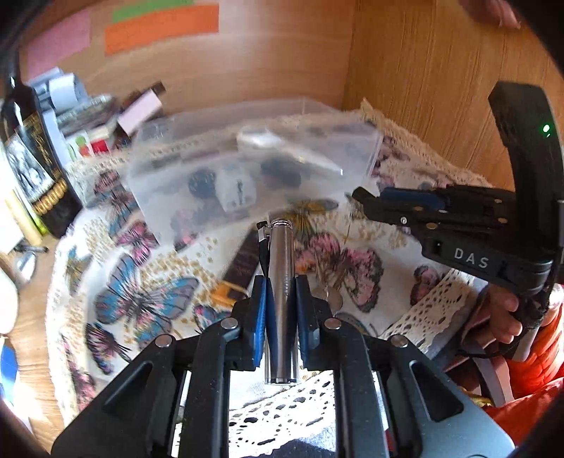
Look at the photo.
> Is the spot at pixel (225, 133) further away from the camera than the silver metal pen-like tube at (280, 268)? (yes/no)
yes
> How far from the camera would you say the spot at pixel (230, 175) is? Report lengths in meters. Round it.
about 0.16 m
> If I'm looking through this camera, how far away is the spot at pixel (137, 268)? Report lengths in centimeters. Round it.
about 16 cm
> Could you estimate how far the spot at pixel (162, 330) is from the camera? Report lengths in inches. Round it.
about 5 in
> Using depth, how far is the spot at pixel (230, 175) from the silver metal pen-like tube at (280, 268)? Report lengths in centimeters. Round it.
about 9 cm
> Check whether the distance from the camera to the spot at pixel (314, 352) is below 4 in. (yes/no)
yes
